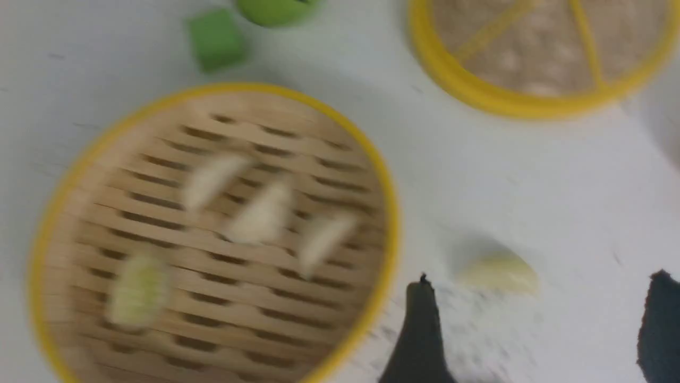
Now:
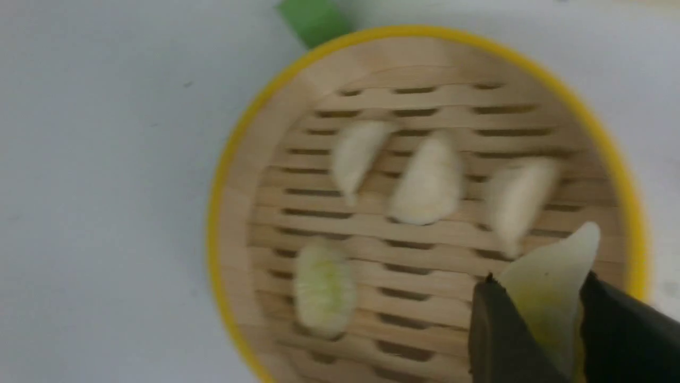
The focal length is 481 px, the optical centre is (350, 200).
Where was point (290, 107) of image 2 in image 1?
[157, 117]
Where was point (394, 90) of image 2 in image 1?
[263, 128]
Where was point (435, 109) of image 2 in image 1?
[290, 153]
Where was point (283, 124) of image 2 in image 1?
[148, 130]
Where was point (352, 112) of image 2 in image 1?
[218, 136]
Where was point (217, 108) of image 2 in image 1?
[67, 82]
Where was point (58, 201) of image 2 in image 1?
out of view
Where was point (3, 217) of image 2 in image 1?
out of view
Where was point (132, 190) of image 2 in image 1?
out of view
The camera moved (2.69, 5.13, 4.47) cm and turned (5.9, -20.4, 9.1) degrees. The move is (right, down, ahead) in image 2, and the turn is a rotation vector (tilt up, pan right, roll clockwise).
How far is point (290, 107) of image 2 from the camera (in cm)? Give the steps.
Match in image 1: (157, 117)
Lens distortion: small
With the camera's turn undone = (157, 117) rotated by (-5.9, 20.4, -9.1) degrees = (332, 188)
Shift in y = 188 - 107 = 81 px
Pixels from centre = 188 - 200 = -12 px
Depth = (focal length * move down - pixels from centre * move ahead) / shift = (481 * 5.13 - (-12) * 4.47) / 81 = (2467.53 - (-53.64)) / 81 = 2521.17 / 81 = 31.1 cm
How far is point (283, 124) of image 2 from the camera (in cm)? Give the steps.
Match in image 1: (148, 130)
Lens distortion: small
With the camera's turn undone = (148, 130) rotated by (-5.9, 20.4, -9.1) degrees = (326, 201)
Shift in y = 201 - 124 = 77 px
Pixels from centre = 201 - 200 = 1 px
Depth = (focal length * move down - pixels from centre * move ahead) / shift = (481 * 5.13 - 1 * 4.47) / 77 = (2467.53 - 4.47) / 77 = 2463.06 / 77 = 32.0 cm
